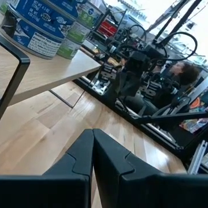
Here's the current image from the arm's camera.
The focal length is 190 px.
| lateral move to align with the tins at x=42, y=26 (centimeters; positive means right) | -5.2 |
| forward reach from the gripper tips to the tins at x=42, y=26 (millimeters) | 147 |
